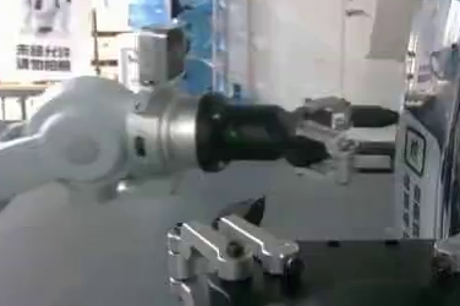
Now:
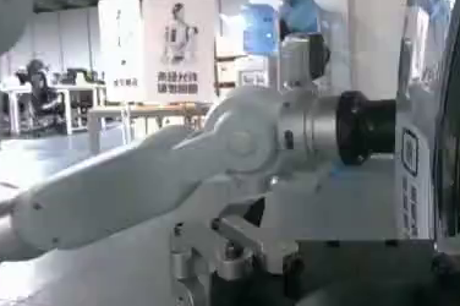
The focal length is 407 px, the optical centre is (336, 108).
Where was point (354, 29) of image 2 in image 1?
[253, 12]
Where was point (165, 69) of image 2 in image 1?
[27, 41]
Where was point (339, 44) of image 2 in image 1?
[237, 26]
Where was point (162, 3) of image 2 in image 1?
out of view
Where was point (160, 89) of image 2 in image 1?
[21, 65]
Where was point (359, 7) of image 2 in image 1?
out of view
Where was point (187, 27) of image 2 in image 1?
out of view
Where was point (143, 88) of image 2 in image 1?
out of view
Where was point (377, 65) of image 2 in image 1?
[276, 50]
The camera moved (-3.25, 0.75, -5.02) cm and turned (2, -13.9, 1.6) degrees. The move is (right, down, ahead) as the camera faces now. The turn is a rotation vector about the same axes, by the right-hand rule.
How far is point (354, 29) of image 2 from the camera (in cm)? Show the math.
Match in image 1: (253, 12)
Lens distortion: small
Without the rotation = (253, 12) rotated by (-2, 13.9, -1.6) degrees = (351, 30)
Shift in x = 351 − 354 = -3 px, too small to triangulate
Depth ≈ 332.0 cm
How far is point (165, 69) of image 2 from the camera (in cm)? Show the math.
Match in image 1: (27, 41)
Lens distortion: small
Without the rotation = (27, 41) rotated by (-2, 13.9, -1.6) degrees = (160, 70)
Shift in x = 160 − 165 = -5 px, too small to triangulate
Depth ≈ 310.3 cm
